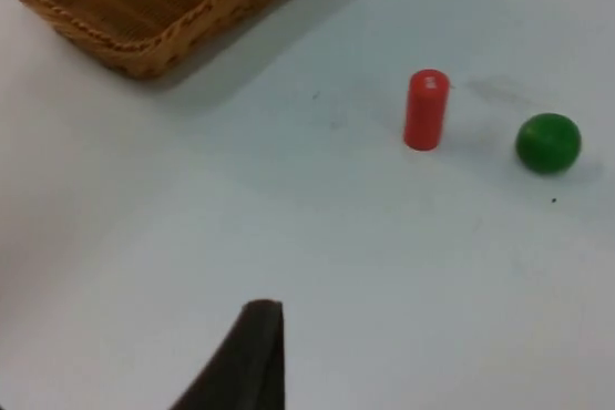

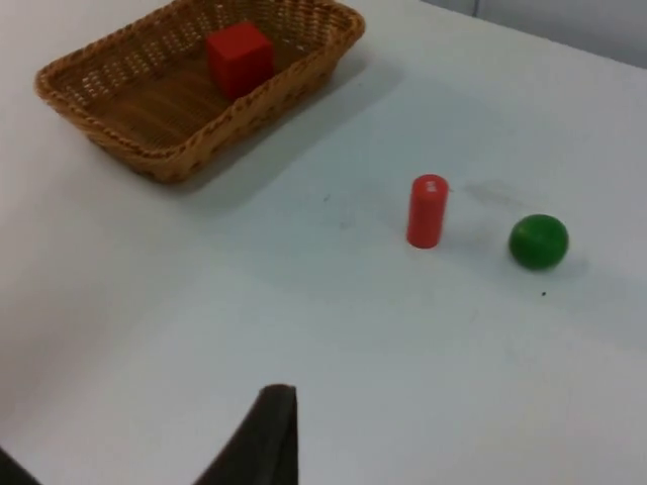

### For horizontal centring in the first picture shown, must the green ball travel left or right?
left

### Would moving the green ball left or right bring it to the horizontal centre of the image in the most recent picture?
left

